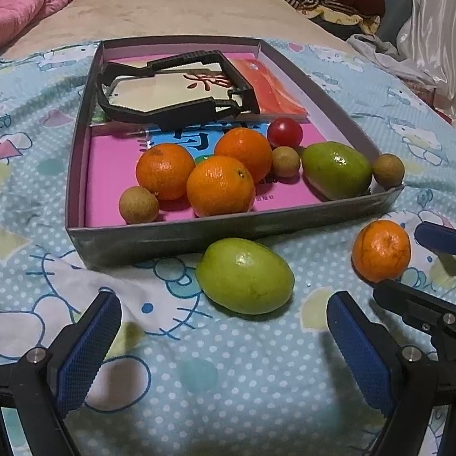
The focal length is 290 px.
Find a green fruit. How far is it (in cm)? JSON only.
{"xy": [245, 277], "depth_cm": 13.3}
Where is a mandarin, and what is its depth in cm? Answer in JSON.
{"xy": [219, 185], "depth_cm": 15.1}
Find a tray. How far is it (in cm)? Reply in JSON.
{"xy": [106, 151], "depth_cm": 20.5}
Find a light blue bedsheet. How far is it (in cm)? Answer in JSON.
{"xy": [201, 399], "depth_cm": 11.3}
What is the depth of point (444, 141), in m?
0.314
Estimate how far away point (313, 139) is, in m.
0.254
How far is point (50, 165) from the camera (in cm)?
18.1
